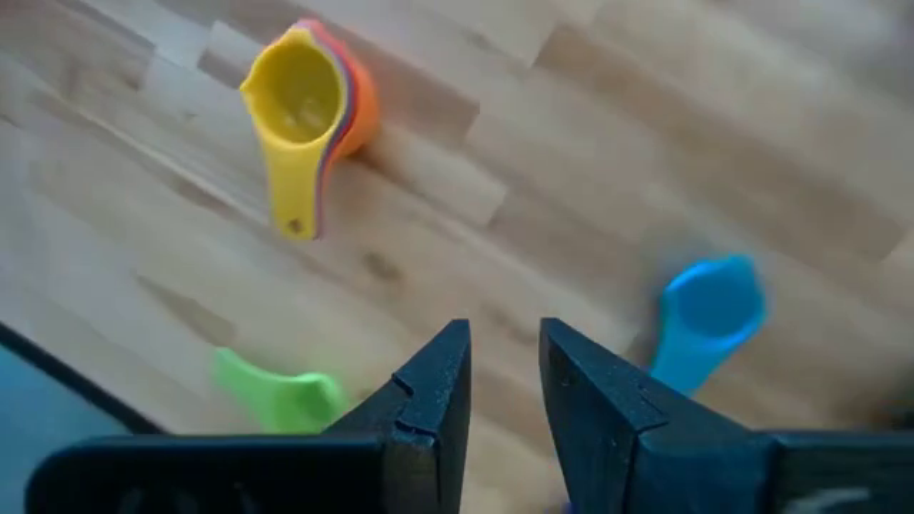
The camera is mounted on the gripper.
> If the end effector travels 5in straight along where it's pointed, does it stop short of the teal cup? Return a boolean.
true
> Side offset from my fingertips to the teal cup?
right 6in
